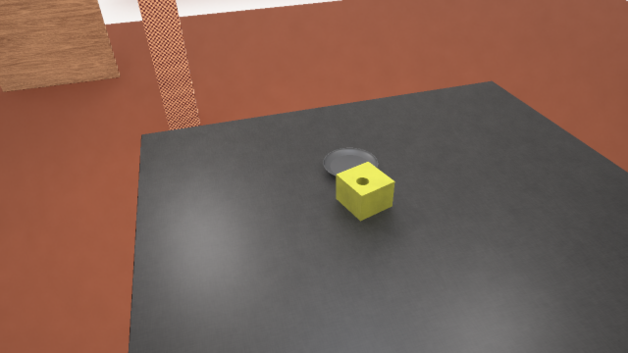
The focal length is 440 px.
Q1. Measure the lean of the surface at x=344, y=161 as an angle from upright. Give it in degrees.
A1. 90

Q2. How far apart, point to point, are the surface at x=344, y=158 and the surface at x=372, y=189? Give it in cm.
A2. 23.3

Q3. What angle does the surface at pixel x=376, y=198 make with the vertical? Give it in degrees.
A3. 0

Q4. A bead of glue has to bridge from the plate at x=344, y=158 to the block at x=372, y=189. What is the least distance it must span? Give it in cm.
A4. 1.6

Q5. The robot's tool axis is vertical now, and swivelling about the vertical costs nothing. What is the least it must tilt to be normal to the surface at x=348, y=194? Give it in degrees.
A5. 90

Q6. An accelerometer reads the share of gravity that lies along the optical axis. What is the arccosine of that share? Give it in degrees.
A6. 54

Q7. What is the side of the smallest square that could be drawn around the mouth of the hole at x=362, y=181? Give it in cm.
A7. 2.9

